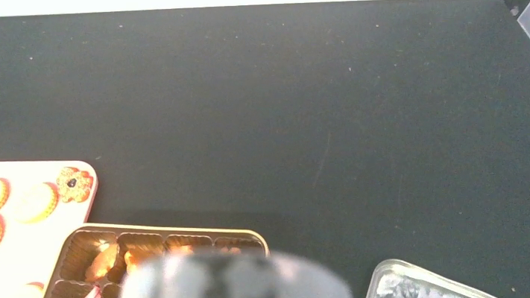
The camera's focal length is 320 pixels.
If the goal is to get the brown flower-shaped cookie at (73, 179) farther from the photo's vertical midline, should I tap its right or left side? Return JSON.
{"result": "right"}
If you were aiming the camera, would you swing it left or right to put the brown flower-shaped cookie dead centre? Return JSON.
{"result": "left"}
